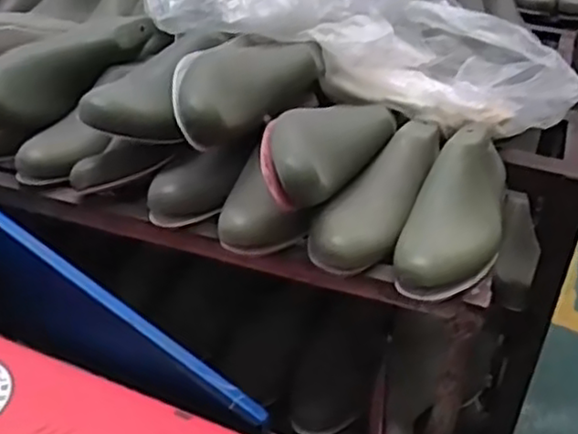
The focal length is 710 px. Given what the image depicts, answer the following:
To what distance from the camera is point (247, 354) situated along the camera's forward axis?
90.2 cm

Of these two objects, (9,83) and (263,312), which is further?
(263,312)

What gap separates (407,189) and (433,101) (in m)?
0.156

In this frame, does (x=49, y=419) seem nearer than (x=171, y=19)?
Yes

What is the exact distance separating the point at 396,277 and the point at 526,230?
482mm

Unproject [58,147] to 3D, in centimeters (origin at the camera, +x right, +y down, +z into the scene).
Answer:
(-25.5, -7.7, 78.1)

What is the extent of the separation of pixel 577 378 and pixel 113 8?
1.691 m

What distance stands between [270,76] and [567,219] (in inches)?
16.49

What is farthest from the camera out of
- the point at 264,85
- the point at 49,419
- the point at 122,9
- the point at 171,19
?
the point at 122,9

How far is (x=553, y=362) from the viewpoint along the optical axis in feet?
6.848

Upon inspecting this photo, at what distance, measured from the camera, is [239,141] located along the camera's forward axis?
738 mm

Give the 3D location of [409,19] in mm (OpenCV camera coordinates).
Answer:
(151, -247, 887)

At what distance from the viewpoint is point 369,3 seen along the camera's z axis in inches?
35.29

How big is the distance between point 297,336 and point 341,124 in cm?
30.5

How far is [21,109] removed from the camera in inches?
31.63

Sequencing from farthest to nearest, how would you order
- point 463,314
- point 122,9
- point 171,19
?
point 122,9
point 171,19
point 463,314

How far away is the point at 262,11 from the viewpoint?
83.0 centimetres

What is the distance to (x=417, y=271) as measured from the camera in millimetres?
652

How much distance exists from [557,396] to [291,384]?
4.710 feet

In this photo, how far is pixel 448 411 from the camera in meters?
0.744

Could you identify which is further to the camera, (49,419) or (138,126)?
(138,126)

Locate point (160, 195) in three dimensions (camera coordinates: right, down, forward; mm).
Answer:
(-136, -23, 746)

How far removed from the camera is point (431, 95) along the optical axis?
843 mm
